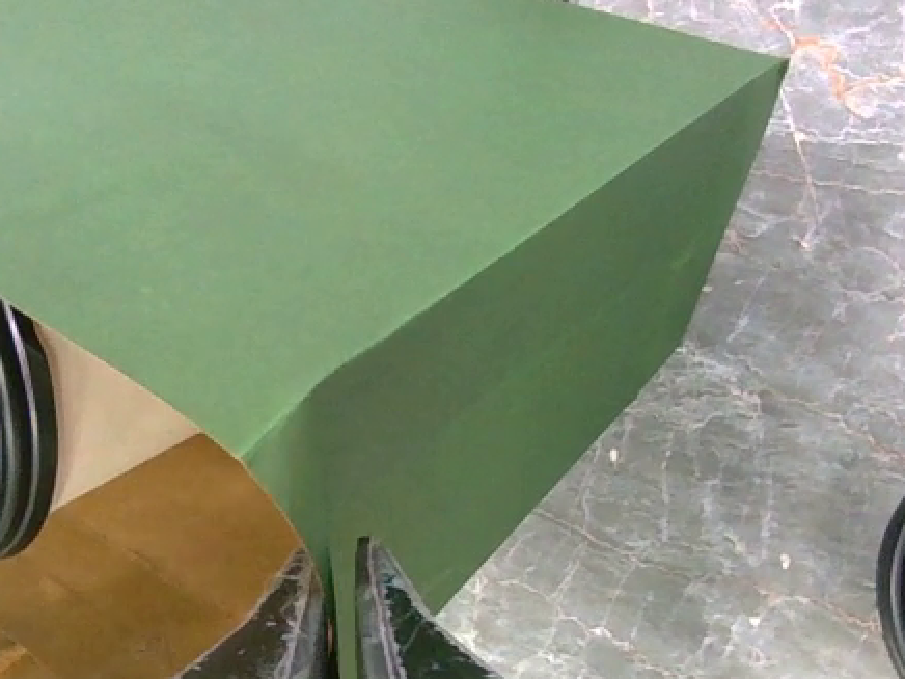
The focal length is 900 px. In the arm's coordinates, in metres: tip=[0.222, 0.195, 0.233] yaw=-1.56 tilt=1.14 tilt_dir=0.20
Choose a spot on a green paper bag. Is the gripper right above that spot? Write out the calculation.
Green paper bag: pixel (345, 185)
Going straight down, the gripper lands at: (341, 564)
Error right in the picture ~ 0.003 m
Error up in the picture ~ 0.067 m
Picture right, in the arm's axes = (cos(yaw), sin(yaw)) = (cos(-1.56), sin(-1.56)) = (0.011, -1.000)
Picture up, in the arm's axes = (-sin(yaw), cos(yaw)) = (1.000, 0.011)
Move = error right * picture right + error up * picture up = 0.003 * (0.011, -1.000) + 0.067 * (1.000, 0.011) = (0.067, -0.002) m
Goal = tip + move = (0.222, 0.195) + (0.067, -0.002) = (0.289, 0.193) m
Length of the move = sqrt(0.067**2 + (-0.002)**2) = 0.067 m
Lined up (within 0.02 m)? 0.067 >= 0.02, so no
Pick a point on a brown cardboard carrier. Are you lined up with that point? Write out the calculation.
Brown cardboard carrier: pixel (156, 555)
Going straight down, the gripper lands at: (341, 564)
Error right in the picture ~ -0.080 m
Error up in the picture ~ 0.012 m
Picture right, in the arm's axes = (cos(yaw), sin(yaw)) = (cos(-1.56), sin(-1.56)) = (0.011, -1.000)
Picture up, in the arm's axes = (-sin(yaw), cos(yaw)) = (1.000, 0.011)
Move = error right * picture right + error up * picture up = -0.080 * (0.011, -1.000) + 0.012 * (1.000, 0.011) = (0.011, 0.080) m
Goal = tip + move = (0.222, 0.195) + (0.011, 0.080) = (0.233, 0.275) m
Length of the move = sqrt(0.011**2 + 0.080**2) = 0.081 m
Lined up (within 0.02 m)? 0.081 >= 0.02, so no
